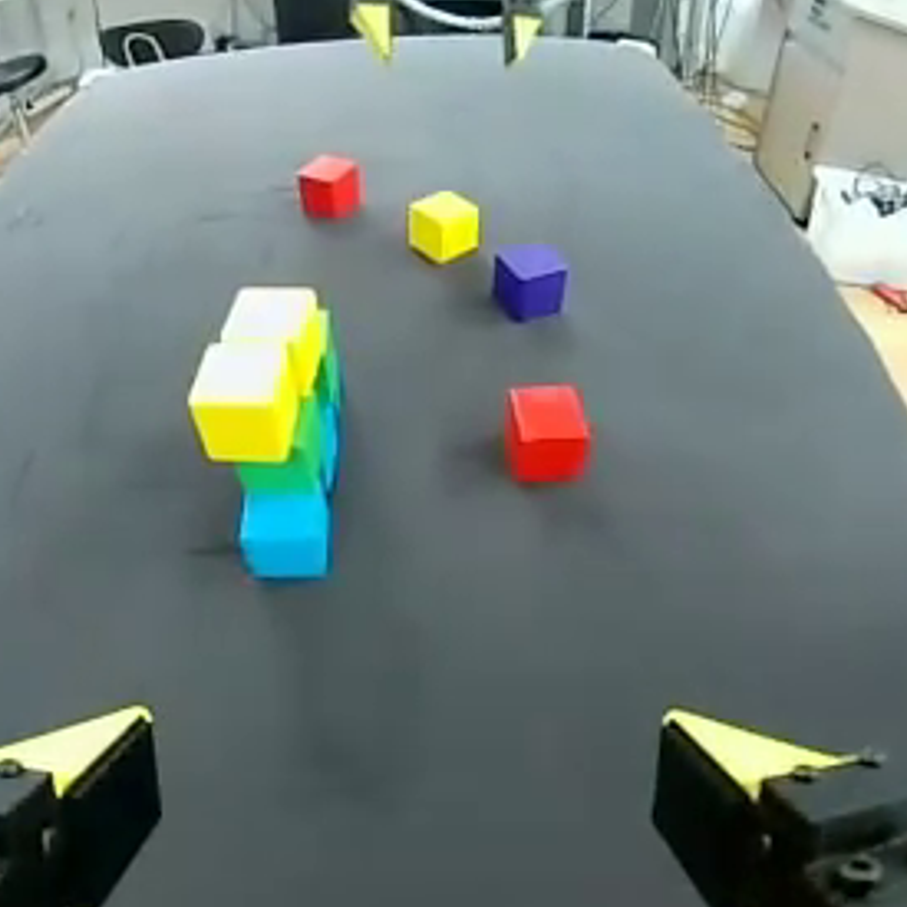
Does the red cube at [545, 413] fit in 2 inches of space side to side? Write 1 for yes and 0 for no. 1
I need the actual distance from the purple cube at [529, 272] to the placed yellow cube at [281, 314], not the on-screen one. Best guess: 6 inches.
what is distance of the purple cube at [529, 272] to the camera 14 inches.
